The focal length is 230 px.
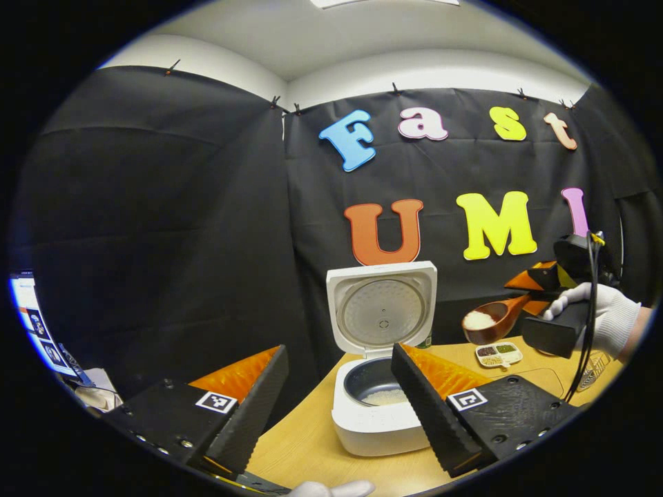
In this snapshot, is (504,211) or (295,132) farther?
(295,132)

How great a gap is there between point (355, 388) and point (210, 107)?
3.646ft

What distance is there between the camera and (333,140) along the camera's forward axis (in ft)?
2.940

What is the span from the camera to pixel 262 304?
29.44 inches

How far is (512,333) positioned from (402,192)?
79.8 centimetres

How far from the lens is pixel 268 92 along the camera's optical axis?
47.86 inches

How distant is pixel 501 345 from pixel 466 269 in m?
0.343

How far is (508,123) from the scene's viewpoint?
59.8 centimetres

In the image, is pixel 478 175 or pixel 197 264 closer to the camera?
pixel 197 264

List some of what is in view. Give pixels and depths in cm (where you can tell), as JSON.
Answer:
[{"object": "rice cooker", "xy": [381, 386], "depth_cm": 41.8}, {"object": "wooden spoon", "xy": [492, 321]}]

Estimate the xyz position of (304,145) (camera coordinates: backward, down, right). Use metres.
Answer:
(-0.929, -0.546, -0.135)

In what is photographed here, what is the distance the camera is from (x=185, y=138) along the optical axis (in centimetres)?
53.0

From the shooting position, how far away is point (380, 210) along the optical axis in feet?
2.743

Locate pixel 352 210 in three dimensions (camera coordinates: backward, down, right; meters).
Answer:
(-0.871, -0.172, 0.084)

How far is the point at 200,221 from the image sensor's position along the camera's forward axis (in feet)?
1.990

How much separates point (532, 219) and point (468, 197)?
0.303 m

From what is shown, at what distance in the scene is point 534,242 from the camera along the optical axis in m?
0.584

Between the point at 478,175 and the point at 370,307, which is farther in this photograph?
the point at 478,175
